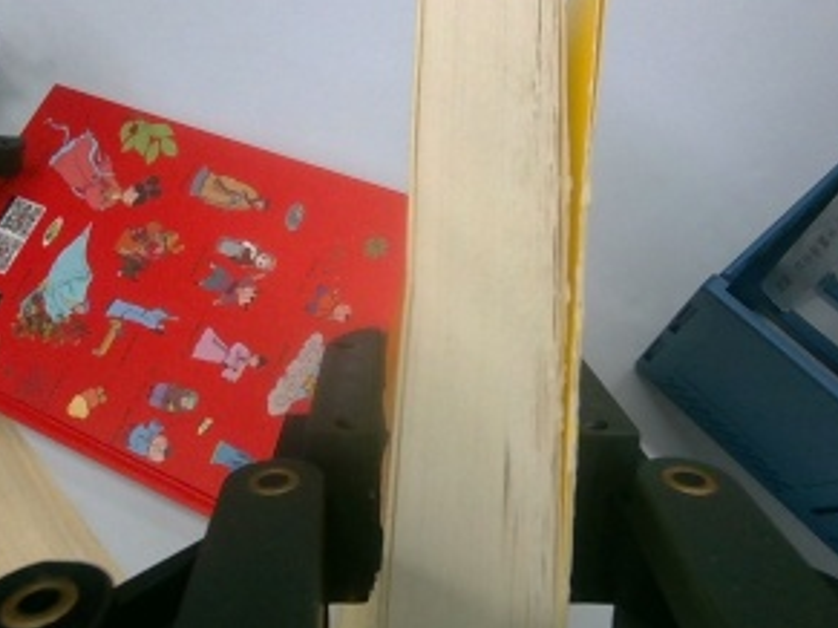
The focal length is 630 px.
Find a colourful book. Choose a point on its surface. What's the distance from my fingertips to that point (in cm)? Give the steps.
Where the fingertips would meet: pixel (434, 374), depth ≈ 11.2 cm
Colourful book: pixel (154, 272), depth ≈ 31.0 cm
Forward = object depth − fingertip depth = 31.0 − 11.2 = 19.8 cm
Right of the fingertips ≈ -12.3 cm
Down from the fingertips ≈ -3.9 cm
Straight-line distance = √(forward² + right² + down²) = √(19.8² + (-12.3)² + (-3.9)²) = 23.6 cm
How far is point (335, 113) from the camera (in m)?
0.338
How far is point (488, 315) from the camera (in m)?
0.070
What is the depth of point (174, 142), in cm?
33.4
